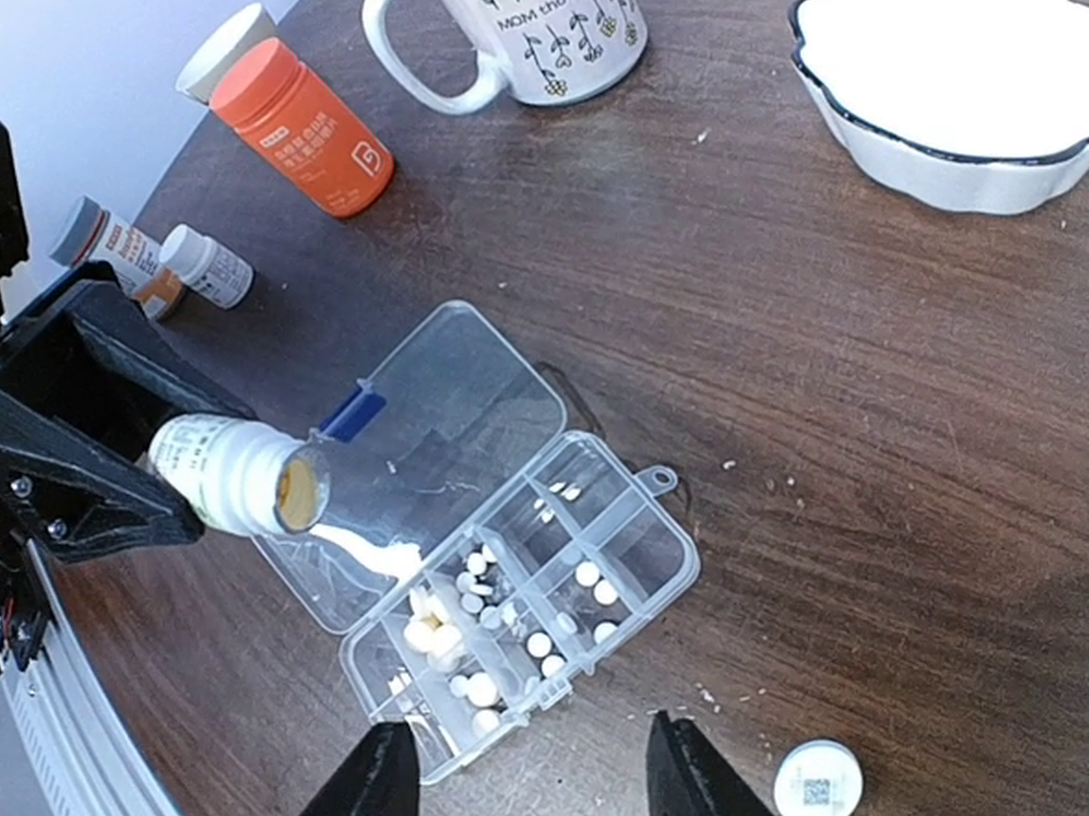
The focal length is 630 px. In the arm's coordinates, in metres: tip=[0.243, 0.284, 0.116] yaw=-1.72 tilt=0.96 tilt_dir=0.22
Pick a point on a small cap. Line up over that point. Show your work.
Small cap: pixel (818, 781)
Spot straight below the gripper: (684, 721)
Offset right in the picture ≈ 0.041 m
Offset up in the picture ≈ -0.022 m
Picture right, in the arm's axes = (cos(yaw), sin(yaw)) = (cos(-1.72), sin(-1.72)) = (-0.149, -0.989)
Picture up, in the arm's axes = (-sin(yaw), cos(yaw)) = (0.989, -0.149)
Move = offset right · picture right + offset up · picture up = 0.041 · (-0.149, -0.989) + (-0.022) · (0.989, -0.149) = (-0.028, -0.037) m
New position = tip + move = (0.243, 0.284) + (-0.028, -0.037) = (0.215, 0.247) m
Distance to move = √((-0.028)² + (-0.037)²) = 0.046 m
Already lined up (within 0.02 m)? 0.046 ≥ 0.02, so no
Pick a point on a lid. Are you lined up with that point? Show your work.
Lid: pixel (452, 415)
Spot straight below the gripper: (684, 721)
Offset right in the picture ≈ -0.079 m
Offset up in the picture ≈ 0.118 m
Picture right, in the arm's axes = (cos(yaw), sin(yaw)) = (cos(-1.72), sin(-1.72)) = (-0.149, -0.989)
Picture up, in the arm's axes = (-sin(yaw), cos(yaw)) = (0.989, -0.149)
Move = offset right · picture right + offset up · picture up = -0.079 · (-0.149, -0.989) + 0.118 · (0.989, -0.149) = (0.128, 0.061) m
New position = tip + move = (0.243, 0.284) + (0.128, 0.061) = (0.371, 0.345) m
Distance to move = √(0.128² + 0.061²) = 0.142 m
Lined up (within 0.02 m)? 0.142 ≥ 0.02, so no
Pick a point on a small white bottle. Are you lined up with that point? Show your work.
Small white bottle: pixel (198, 258)
Spot straight below the gripper: (684, 721)
Offset right in the picture ≈ -0.250 m
Offset up in the picture ≈ 0.250 m
Picture right, in the arm's axes = (cos(yaw), sin(yaw)) = (cos(-1.72), sin(-1.72)) = (-0.149, -0.989)
Picture up, in the arm's axes = (-sin(yaw), cos(yaw)) = (0.989, -0.149)
Move = offset right · picture right + offset up · picture up = -0.250 · (-0.149, -0.989) + 0.250 · (0.989, -0.149) = (0.284, 0.210) m
New position = tip + move = (0.243, 0.284) + (0.284, 0.210) = (0.527, 0.494) m
Distance to move = √(0.284² + 0.210²) = 0.353 m
Lined up (within 0.02 m)? 0.353 ≥ 0.02, so no
